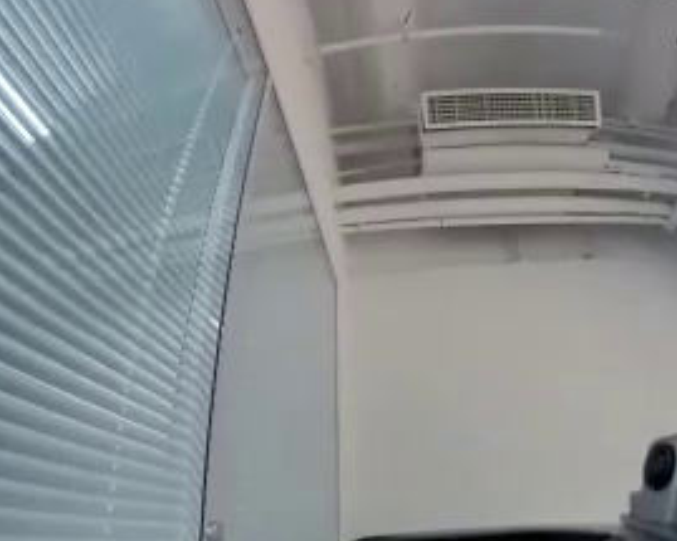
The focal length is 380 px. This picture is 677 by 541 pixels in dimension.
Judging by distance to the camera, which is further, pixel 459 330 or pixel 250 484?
pixel 459 330

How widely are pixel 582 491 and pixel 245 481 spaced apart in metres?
1.781

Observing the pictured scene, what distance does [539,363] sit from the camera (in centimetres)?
192.4

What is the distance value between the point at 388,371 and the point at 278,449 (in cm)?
117.2

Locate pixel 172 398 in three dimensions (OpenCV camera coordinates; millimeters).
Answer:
(-241, 177, 493)

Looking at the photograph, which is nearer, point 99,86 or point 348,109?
point 99,86

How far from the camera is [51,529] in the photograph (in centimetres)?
23.9

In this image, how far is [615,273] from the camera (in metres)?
2.252

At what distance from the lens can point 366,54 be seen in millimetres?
2165

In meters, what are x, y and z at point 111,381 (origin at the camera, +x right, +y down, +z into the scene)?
(-0.262, 0.117, 0.382)

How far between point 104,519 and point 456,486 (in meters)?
1.695

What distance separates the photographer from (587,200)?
2104 mm

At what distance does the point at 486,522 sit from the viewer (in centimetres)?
146.0

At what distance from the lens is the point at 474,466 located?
5.321 ft

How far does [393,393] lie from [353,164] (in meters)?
1.457

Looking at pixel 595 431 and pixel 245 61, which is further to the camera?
pixel 595 431

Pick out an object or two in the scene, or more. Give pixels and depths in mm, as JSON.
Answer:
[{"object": "white wall", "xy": [519, 378], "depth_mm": 1882}]

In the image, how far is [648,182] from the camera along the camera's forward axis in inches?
77.13
